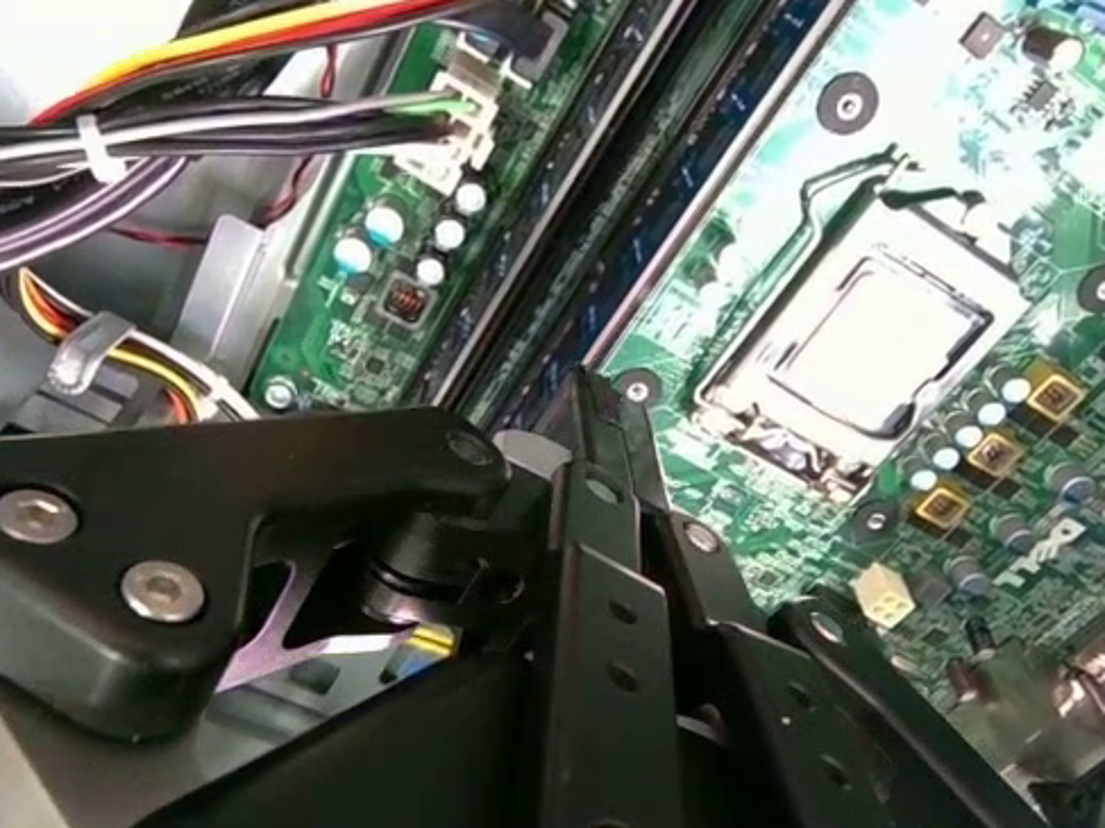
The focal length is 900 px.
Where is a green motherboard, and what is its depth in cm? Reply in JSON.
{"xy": [940, 357], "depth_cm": 20.3}
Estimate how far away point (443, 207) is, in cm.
18.7
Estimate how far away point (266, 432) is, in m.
0.10
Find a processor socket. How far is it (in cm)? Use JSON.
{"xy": [895, 307], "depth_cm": 19.6}
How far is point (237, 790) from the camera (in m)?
0.06
